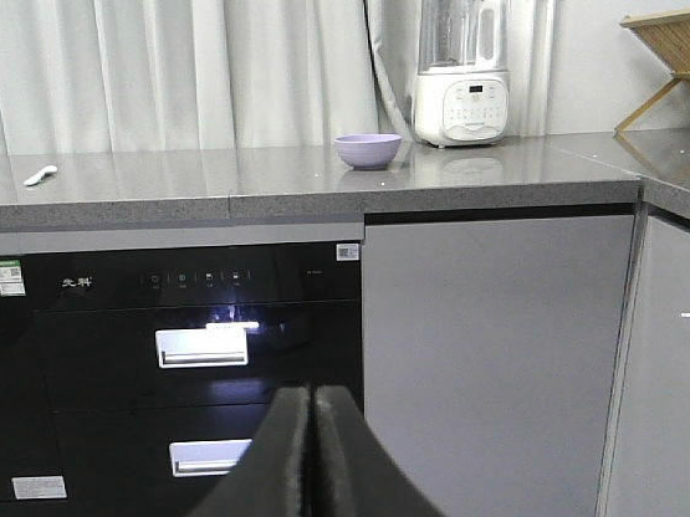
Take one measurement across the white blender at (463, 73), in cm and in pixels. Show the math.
True size ≈ 20.1 cm
Opposite edges: (418, 73), (507, 73)
Size in the image = 507 - 418 = 89 px
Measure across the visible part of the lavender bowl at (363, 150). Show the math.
True size ≈ 11.5 cm
Opposite edges: (337, 150), (397, 150)
Size in the image = 397 - 337 = 60 px
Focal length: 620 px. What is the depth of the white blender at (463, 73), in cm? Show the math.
Distance from the camera = focal length * true size / size in the image = 620 * 20.1 / 89 = 140.0 cm
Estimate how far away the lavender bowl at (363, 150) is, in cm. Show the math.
Distance from the camera = focal length * true size / size in the image = 620 * 11.5 / 60 = 118.8 cm
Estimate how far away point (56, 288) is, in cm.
110.6
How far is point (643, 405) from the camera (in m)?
1.083
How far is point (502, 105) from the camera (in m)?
1.420
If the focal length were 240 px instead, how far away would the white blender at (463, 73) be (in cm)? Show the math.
Distance from the camera = focal length * true size / size in the image = 240 * 20.1 / 89 = 54.2 cm
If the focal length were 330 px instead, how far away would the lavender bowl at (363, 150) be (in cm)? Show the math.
Distance from the camera = focal length * true size / size in the image = 330 * 11.5 / 60 = 63.2 cm
